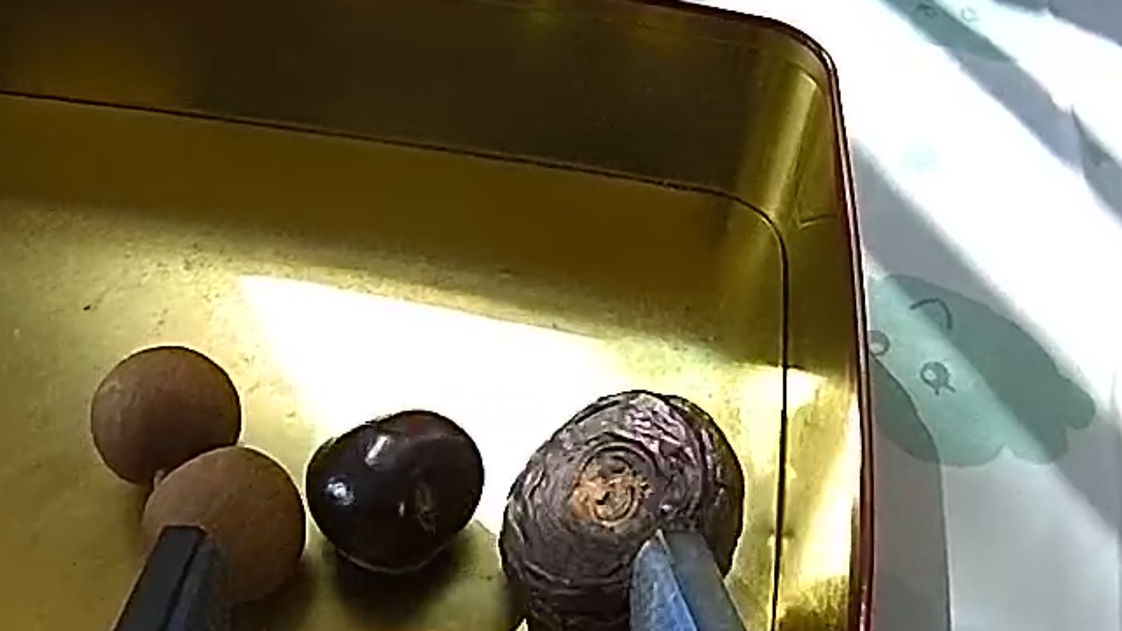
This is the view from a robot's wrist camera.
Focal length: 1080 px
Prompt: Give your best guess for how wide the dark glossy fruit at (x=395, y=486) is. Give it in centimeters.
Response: 2.7cm

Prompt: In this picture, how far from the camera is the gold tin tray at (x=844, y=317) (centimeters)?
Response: 14.9cm

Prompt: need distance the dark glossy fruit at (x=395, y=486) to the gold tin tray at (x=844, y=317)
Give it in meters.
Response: 0.071m

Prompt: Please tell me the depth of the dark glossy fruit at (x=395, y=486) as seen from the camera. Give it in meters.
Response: 0.160m

